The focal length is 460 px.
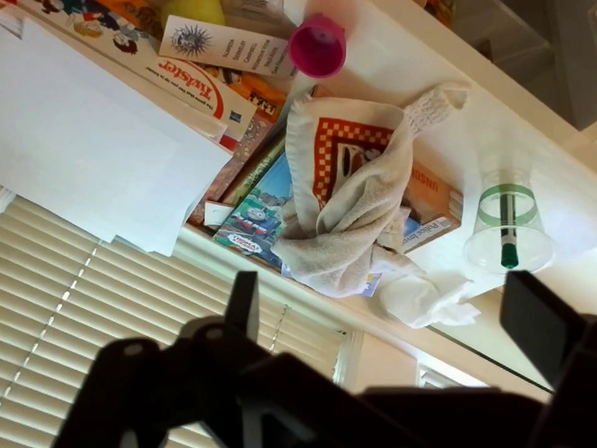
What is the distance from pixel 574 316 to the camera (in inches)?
4.97

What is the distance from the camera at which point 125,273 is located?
681 millimetres

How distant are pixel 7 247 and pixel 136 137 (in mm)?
283

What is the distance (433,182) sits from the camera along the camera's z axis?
0.57m

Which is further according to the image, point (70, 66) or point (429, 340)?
point (429, 340)

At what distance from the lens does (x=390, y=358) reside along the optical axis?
0.84 meters

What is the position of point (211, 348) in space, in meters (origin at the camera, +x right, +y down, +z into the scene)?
(-0.021, 0.030, 0.108)

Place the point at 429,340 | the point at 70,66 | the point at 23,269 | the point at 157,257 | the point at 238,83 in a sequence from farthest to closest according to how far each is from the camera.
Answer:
the point at 429,340 > the point at 157,257 > the point at 23,269 > the point at 238,83 > the point at 70,66

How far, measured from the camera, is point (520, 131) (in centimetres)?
50.0

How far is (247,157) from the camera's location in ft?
1.86

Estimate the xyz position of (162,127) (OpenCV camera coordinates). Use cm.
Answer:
(-13.5, -9.6, 45.4)

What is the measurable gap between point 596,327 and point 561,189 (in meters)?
0.50

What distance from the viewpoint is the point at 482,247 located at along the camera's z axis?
1.901ft

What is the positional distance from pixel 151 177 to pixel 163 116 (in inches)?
4.49

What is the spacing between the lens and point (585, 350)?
0.10 m

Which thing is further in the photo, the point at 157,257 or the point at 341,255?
the point at 157,257

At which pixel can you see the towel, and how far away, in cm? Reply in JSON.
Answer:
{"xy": [359, 196], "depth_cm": 48.9}

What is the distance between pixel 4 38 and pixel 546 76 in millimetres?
768
